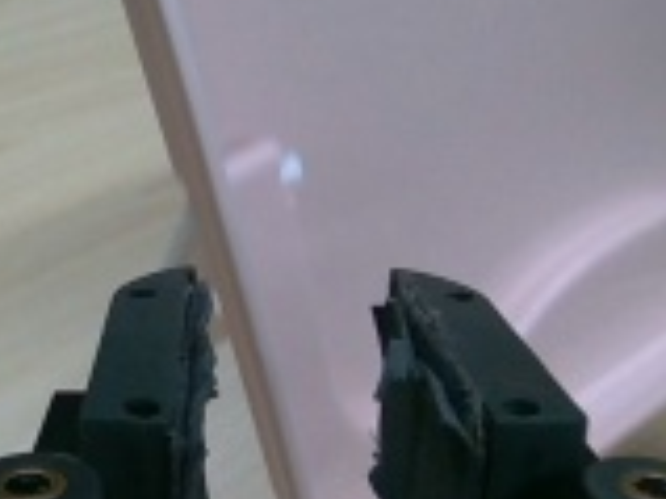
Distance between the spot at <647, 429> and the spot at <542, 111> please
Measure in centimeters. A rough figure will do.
19 centimeters.
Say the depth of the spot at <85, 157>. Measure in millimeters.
401 millimeters.
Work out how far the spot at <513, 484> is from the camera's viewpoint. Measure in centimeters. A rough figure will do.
8 centimeters.
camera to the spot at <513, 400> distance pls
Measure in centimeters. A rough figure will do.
8 centimeters.
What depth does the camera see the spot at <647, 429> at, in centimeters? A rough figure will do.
36 centimeters.
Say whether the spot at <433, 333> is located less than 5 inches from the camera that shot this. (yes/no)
Yes.
